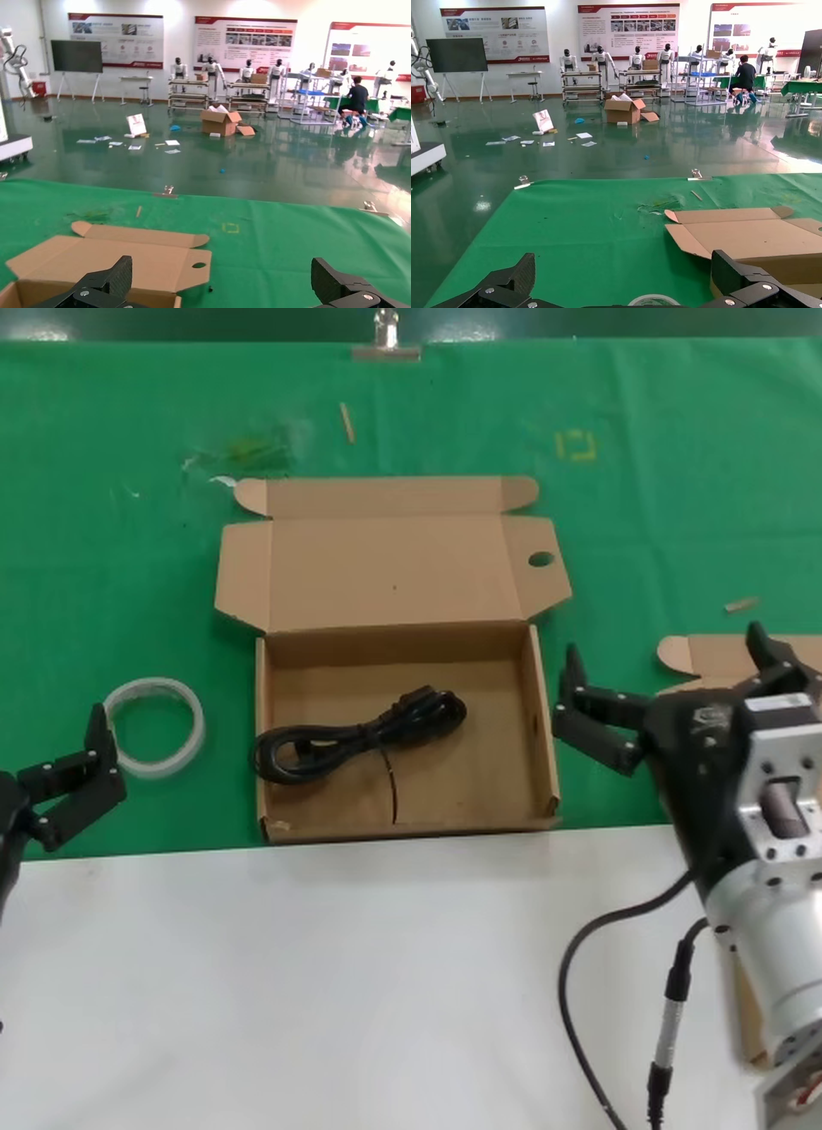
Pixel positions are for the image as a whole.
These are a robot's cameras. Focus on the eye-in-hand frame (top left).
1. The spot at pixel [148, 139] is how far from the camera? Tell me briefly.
Approximately 402 cm.
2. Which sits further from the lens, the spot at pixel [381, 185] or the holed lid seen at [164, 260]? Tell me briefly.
The spot at pixel [381, 185] is further away.
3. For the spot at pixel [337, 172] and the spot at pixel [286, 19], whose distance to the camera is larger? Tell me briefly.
The spot at pixel [286, 19].
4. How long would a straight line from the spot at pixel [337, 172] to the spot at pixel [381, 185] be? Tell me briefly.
approx 49 cm
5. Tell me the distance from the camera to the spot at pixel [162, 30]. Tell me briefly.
That's 626 cm.
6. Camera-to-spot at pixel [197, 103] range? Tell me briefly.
The camera is 658 cm from the spot at pixel [197, 103].
